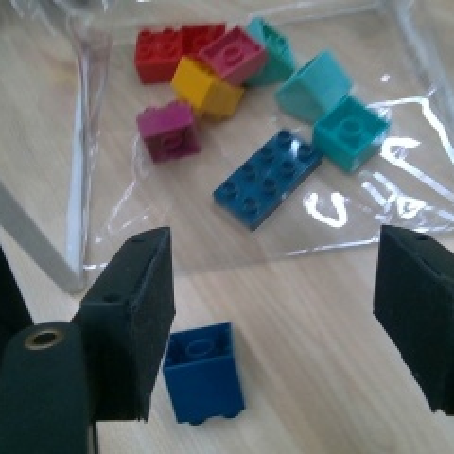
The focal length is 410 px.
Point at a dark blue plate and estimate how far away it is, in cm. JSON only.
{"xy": [267, 176], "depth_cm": 23.6}
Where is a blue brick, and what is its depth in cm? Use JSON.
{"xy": [205, 371], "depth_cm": 17.5}
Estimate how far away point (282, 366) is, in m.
0.201
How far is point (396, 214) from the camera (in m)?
0.233
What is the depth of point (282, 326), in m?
0.210
